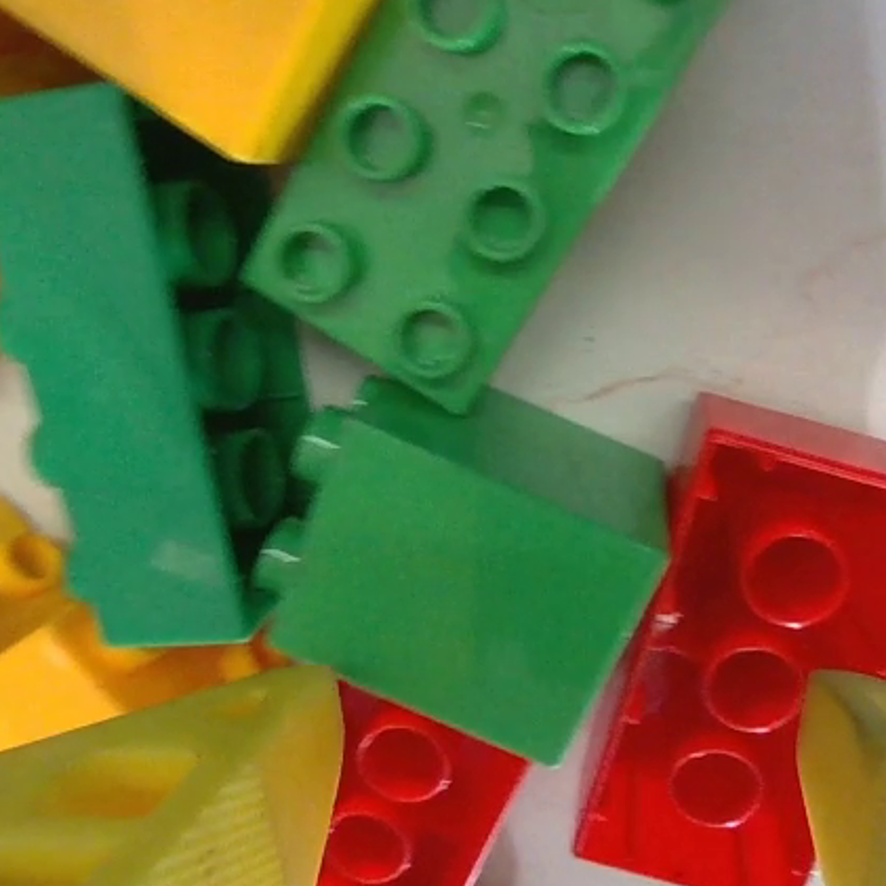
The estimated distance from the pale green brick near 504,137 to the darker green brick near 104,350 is 49 mm.
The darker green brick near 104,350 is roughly 33 mm across.
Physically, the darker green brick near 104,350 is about 63 mm in length.
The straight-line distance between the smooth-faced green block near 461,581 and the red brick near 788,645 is 42 mm.
